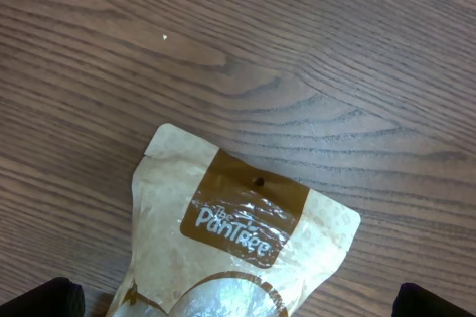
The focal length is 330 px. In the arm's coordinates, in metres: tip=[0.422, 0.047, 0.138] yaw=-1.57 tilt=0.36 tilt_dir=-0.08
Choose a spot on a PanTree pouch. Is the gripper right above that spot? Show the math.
PanTree pouch: pixel (242, 236)
Going straight down, the gripper lands at: (229, 215)
Offset right in the image ~ 0.008 m
Offset up in the image ~ -0.015 m
Image right, in the arm's axes = (cos(yaw), sin(yaw)) = (cos(-1.57), sin(-1.57)) = (0.001, -1.000)
Image up, in the arm's axes = (-sin(yaw), cos(yaw)) = (1.000, 0.001)
Move = offset right * image right + offset up * image up = 0.008 * (0.001, -1.000) + (-0.015) * (1.000, 0.001) = (-0.015, -0.008) m
New position = tip + move = (0.422, 0.047) + (-0.015, -0.008) = (0.407, 0.039) m
Length of the move = sqrt((-0.015)**2 + (-0.008)**2) = 0.017 m
Lined up (within 0.02 m)? 0.017 < 0.02, so yes
